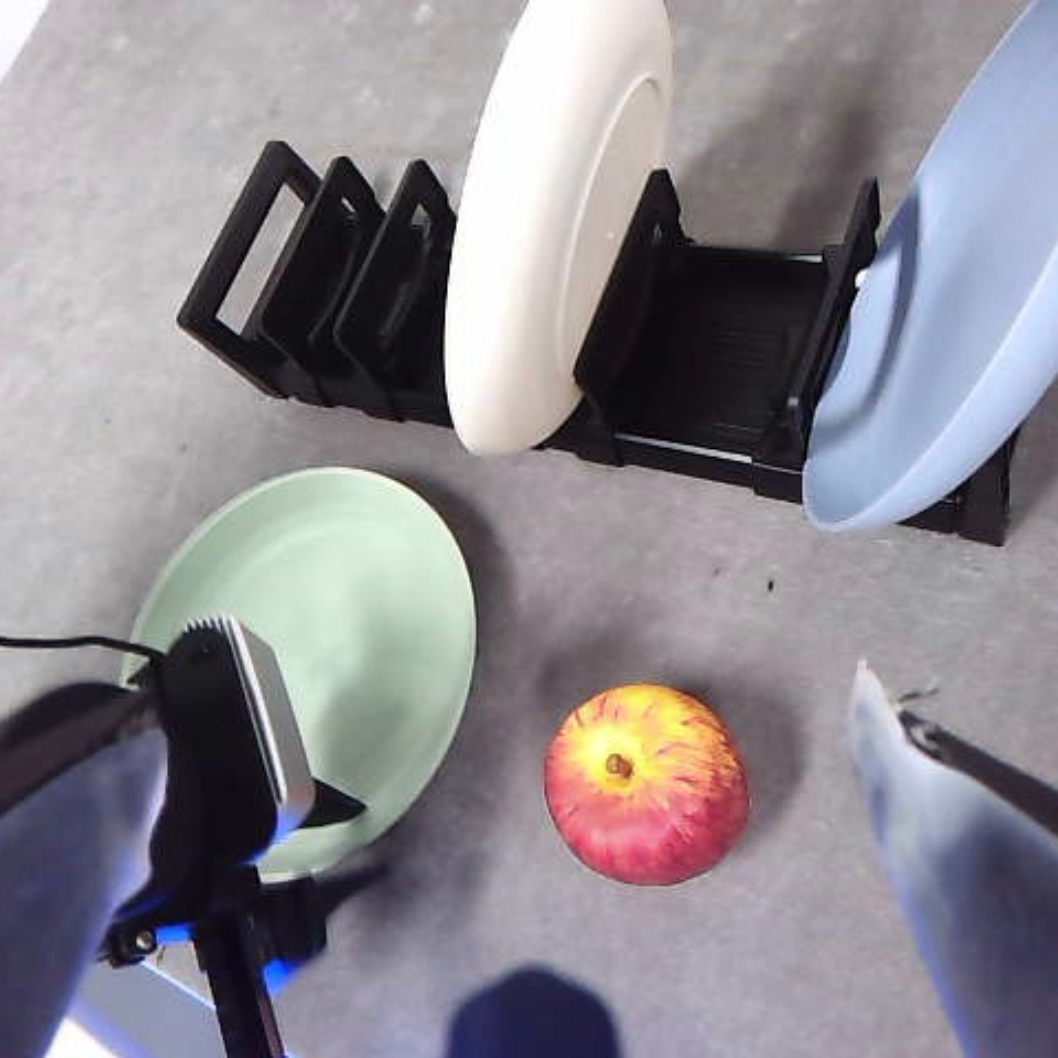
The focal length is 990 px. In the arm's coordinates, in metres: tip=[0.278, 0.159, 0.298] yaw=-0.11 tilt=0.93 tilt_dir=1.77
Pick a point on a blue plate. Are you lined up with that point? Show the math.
Blue plate: pixel (995, 243)
Where the gripper would land if it went straight down: (799, 941)
Offset right in the picture ~ 0.109 m
Offset up in the picture ~ 0.226 m
Picture right, in the arm's axes = (cos(yaw), sin(yaw)) = (cos(-0.11), sin(-0.11)) = (0.994, -0.110)
Picture up, in the arm's axes = (-sin(yaw), cos(yaw)) = (0.110, 0.994)
Move = offset right * picture right + offset up * picture up = 0.109 * (0.994, -0.110) + 0.226 * (0.110, 0.994) = (0.133, 0.213) m
Target = tip + move = (0.278, 0.159) + (0.133, 0.213) = (0.411, 0.372) m
Length of the move = sqrt(0.133**2 + 0.213**2) = 0.251 m
Lined up (within 0.02 m)? 0.251 >= 0.02, so no
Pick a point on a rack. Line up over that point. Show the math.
Rack: pixel (721, 353)
Where the gripper would land if it went straight down: (799, 941)
Offset right in the picture ~ -0.001 m
Offset up in the picture ~ 0.253 m
Picture right, in the arm's axes = (cos(yaw), sin(yaw)) = (cos(-0.11), sin(-0.11)) = (0.994, -0.110)
Picture up, in the arm's axes = (-sin(yaw), cos(yaw)) = (0.110, 0.994)
Move = offset right * picture right + offset up * picture up = -0.001 * (0.994, -0.110) + 0.253 * (0.110, 0.994) = (0.027, 0.252) m
Target = tip + move = (0.278, 0.159) + (0.027, 0.252) = (0.305, 0.411) m
Length of the move = sqrt(0.027**2 + 0.252**2) = 0.253 m
Lined up before the move (within 0.02 m)? 0.253 >= 0.02, so no
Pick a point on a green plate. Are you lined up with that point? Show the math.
Green plate: pixel (325, 607)
Where the gripper would land if it went straight down: (799, 941)
Offset right in the picture ~ -0.217 m
Offset up in the picture ~ 0.164 m
Picture right, in the arm's axes = (cos(yaw), sin(yaw)) = (cos(-0.11), sin(-0.11)) = (0.994, -0.110)
Picture up, in the arm's axes = (-sin(yaw), cos(yaw)) = (0.110, 0.994)
Move = offset right * picture right + offset up * picture up = -0.217 * (0.994, -0.110) + 0.164 * (0.110, 0.994) = (-0.198, 0.187) m
Target = tip + move = (0.278, 0.159) + (-0.198, 0.187) = (0.080, 0.346) m
Length of the move = sqrt((-0.198)**2 + 0.187**2) = 0.272 m
Lined up (within 0.02 m)? 0.272 >= 0.02, so no
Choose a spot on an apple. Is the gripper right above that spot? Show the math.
Apple: pixel (649, 783)
Where the gripper would land if it went straight down: (799, 941)
Offset right in the picture ~ -0.036 m
Offset up in the picture ~ 0.045 m
Picture right, in the arm's axes = (cos(yaw), sin(yaw)) = (cos(-0.11), sin(-0.11)) = (0.994, -0.110)
Picture up, in the arm's axes = (-sin(yaw), cos(yaw)) = (0.110, 0.994)
Move = offset right * picture right + offset up * picture up = -0.036 * (0.994, -0.110) + 0.045 * (0.110, 0.994) = (-0.031, 0.049) m
Target = tip + move = (0.278, 0.159) + (-0.031, 0.049) = (0.247, 0.208) m
Length of the move = sqrt((-0.031)**2 + 0.049**2) = 0.058 m
Lined up (within 0.02 m)? 0.058 >= 0.02, so no
